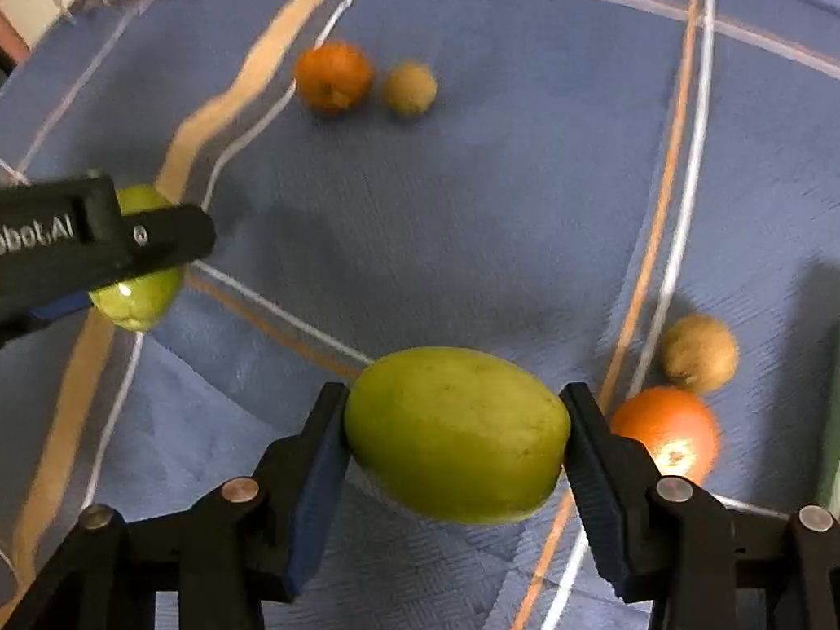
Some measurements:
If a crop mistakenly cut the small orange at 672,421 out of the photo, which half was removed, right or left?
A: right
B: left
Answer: A
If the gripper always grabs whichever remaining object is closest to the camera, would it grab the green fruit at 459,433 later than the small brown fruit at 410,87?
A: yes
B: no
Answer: B
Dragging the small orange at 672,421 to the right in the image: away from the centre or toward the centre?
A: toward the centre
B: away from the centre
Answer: B
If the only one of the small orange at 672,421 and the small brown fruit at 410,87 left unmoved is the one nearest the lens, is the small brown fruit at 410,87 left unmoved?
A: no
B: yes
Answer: A
